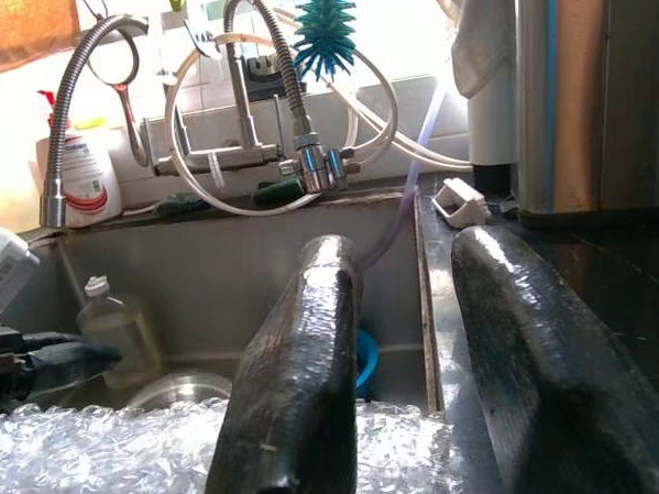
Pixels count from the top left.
Depth to the spot at pixel 138,102, please. [inches] Answer: 24.8 in.
Estimate depth: the spot at pixel 442,92. [inches] Answer: 20.3 in.
I'd like to know how much farther the spot at pixel 580,31 is than the spot at pixel 213,480 from where the camera is. [inches] Answer: 8.9 in.
What is the depth value of the spot at pixel 595,329? [inches] Answer: 2.4 in.
How far from the spot at pixel 595,329 is the spot at pixel 122,467? [inches] Answer: 5.5 in.
If I'm looking through this camera, how far away is the spot at pixel 122,467? [inches] Answer: 5.4 in.
Report the point-to-point distance between the spot at pixel 580,31 and the spot at pixel 442,92. [inches] Answer: 9.5 in.
Distance of the spot at pixel 446,42 from the lens? [inches] Answer: 19.8 in.
